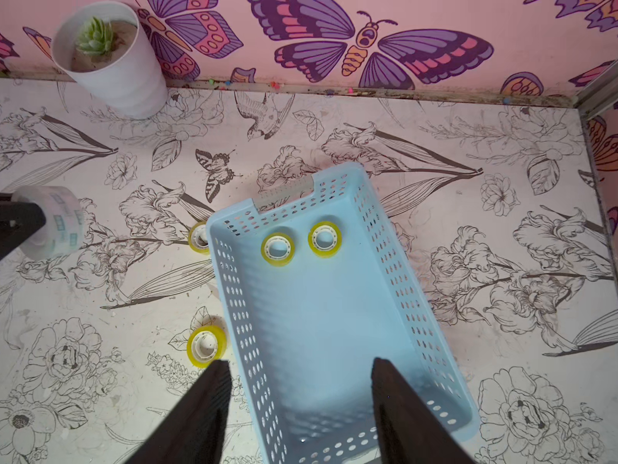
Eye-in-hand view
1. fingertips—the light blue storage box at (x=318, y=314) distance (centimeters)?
The fingertips are 27.4 centimetres from the light blue storage box.
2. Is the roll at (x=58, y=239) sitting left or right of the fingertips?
I'd say left.
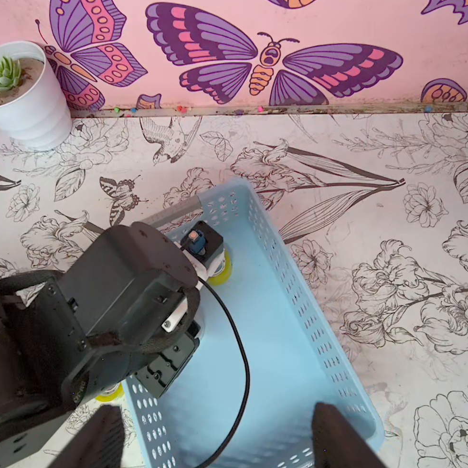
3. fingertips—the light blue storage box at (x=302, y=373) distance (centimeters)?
The fingertips are 32.2 centimetres from the light blue storage box.
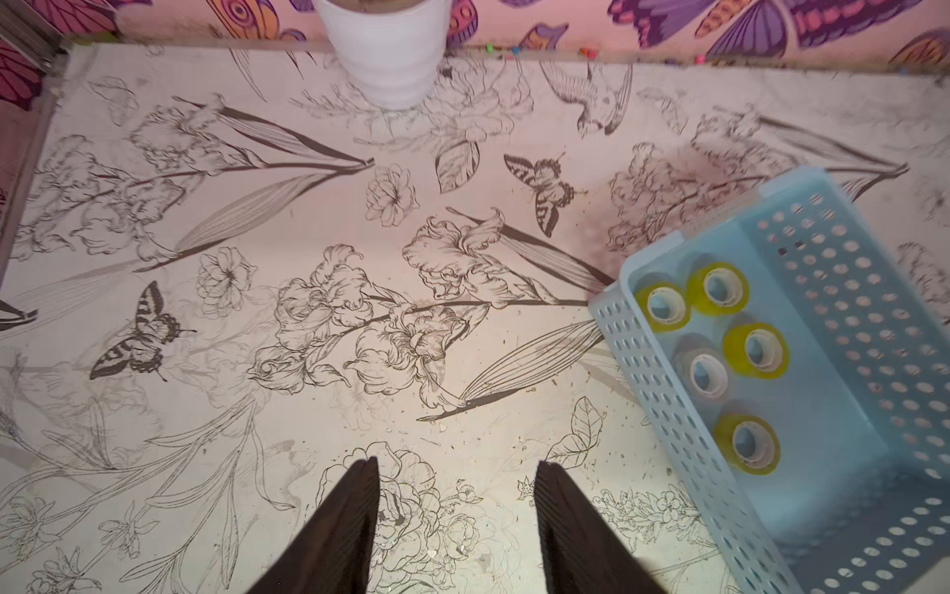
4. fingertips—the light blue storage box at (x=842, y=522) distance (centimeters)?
The fingertips are 41.7 centimetres from the light blue storage box.
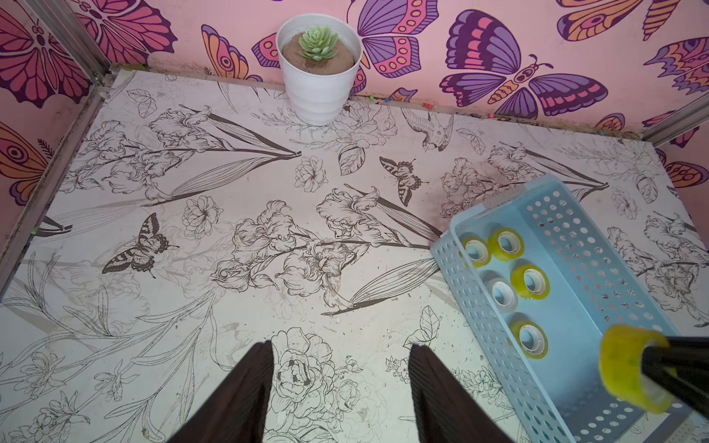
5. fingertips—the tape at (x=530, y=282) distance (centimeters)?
The fingertips are 42.4 centimetres from the tape at (x=530, y=282).
